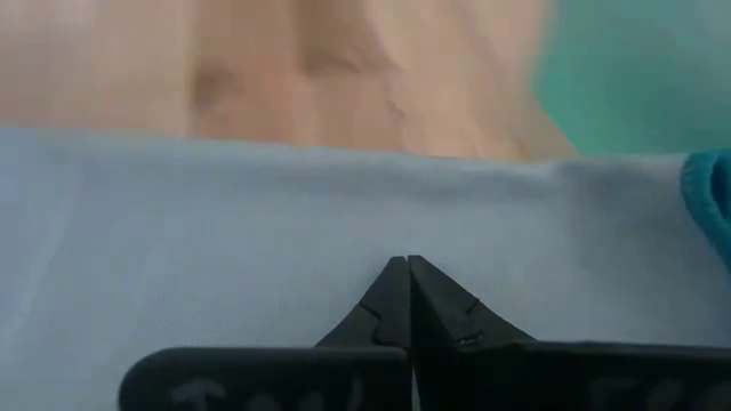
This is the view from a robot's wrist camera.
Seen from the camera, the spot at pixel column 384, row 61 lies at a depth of 14 centimetres.
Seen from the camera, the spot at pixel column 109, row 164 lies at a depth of 11 centimetres.
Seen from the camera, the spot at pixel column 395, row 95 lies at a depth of 13 centimetres.
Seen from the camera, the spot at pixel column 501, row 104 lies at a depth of 13 centimetres.
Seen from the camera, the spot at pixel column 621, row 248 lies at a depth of 11 centimetres.
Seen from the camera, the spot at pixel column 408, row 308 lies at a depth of 7 centimetres.
